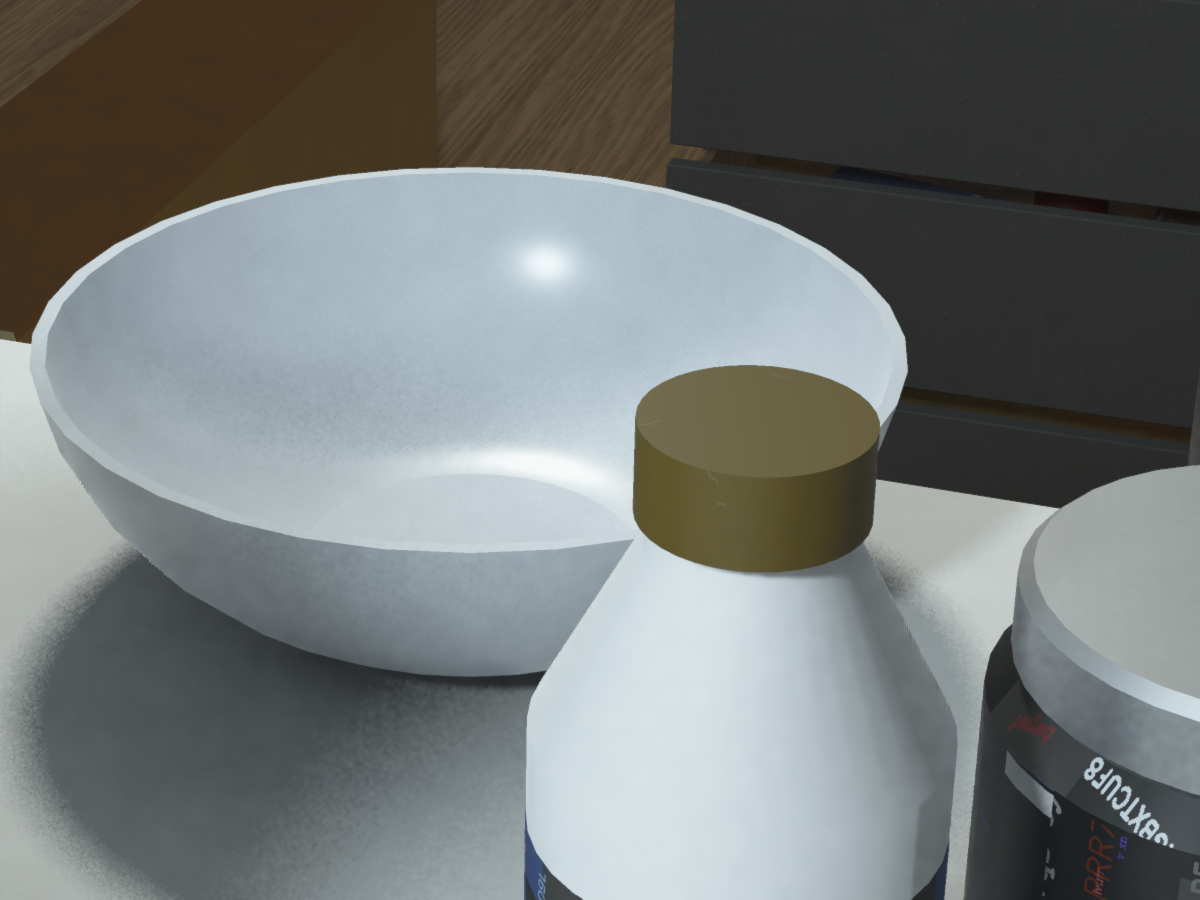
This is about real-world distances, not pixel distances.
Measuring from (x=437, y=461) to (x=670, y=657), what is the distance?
29.1 centimetres

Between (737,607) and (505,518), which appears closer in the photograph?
(737,607)

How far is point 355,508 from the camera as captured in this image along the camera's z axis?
2.102 ft

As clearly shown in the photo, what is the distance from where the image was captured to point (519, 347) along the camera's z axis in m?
0.67

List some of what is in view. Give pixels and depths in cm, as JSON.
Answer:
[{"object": "bowl", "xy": [421, 393], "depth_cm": 66.9}]

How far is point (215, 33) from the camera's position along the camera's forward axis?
2417mm

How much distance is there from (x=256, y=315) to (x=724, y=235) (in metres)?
0.10

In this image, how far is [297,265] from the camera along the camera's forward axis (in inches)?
26.25

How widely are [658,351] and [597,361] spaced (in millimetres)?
14

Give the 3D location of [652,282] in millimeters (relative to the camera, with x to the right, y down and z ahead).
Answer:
(12, -37, 669)

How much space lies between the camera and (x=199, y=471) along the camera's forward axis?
632mm

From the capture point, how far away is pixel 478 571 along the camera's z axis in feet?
1.74

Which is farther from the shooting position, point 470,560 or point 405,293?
point 405,293

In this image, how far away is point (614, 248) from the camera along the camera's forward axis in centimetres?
67.3

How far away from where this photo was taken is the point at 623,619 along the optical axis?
378 mm

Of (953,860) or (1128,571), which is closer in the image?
(1128,571)

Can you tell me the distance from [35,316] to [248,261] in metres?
1.33

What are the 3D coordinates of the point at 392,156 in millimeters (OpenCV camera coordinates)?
(-175, -248, 2569)
